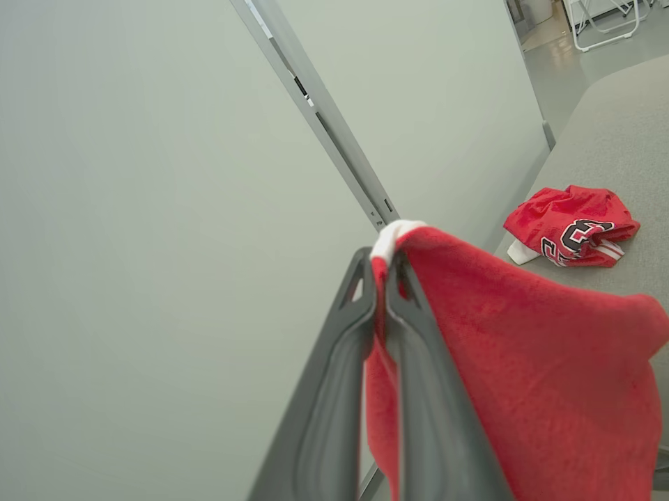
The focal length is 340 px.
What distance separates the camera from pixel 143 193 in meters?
0.529

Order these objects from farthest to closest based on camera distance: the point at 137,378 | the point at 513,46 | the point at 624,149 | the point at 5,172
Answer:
the point at 513,46 → the point at 624,149 → the point at 137,378 → the point at 5,172

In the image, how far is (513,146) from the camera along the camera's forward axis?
1.152 m

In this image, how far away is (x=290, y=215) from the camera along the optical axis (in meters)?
0.687

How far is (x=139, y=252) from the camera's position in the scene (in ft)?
1.741

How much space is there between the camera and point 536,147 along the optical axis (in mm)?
1246

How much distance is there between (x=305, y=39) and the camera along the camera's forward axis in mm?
682

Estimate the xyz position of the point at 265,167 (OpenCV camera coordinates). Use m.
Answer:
(-0.125, -0.154, 0.653)

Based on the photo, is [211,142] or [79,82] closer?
[79,82]

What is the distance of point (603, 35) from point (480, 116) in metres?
2.701

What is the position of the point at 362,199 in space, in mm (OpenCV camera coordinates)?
(66, -119, 792)

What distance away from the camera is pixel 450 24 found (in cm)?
94.7

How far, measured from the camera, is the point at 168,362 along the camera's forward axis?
0.563 meters

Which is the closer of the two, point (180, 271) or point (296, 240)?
point (180, 271)

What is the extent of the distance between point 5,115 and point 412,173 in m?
0.745

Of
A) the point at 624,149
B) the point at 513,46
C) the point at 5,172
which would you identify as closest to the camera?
the point at 5,172

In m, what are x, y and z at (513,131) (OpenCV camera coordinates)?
(0.632, -0.424, 1.149)

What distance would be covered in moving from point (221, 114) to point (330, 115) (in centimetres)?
23.8

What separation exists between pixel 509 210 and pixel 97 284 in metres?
1.153

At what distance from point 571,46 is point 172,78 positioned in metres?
3.601

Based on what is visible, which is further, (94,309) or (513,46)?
(513,46)

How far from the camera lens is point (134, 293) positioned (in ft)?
1.739

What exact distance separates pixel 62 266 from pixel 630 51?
3.180 m
